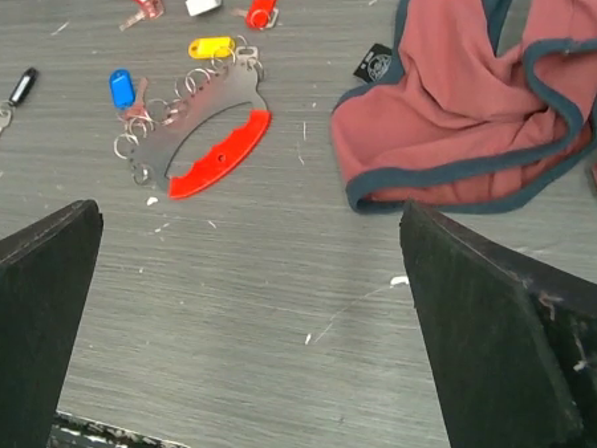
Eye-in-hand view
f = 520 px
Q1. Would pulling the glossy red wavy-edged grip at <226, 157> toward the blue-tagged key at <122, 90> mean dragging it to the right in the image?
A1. No.

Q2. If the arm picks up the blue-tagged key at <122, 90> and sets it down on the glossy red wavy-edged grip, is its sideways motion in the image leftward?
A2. No.

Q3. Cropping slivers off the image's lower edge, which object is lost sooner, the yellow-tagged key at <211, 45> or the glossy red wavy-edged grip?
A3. The glossy red wavy-edged grip.

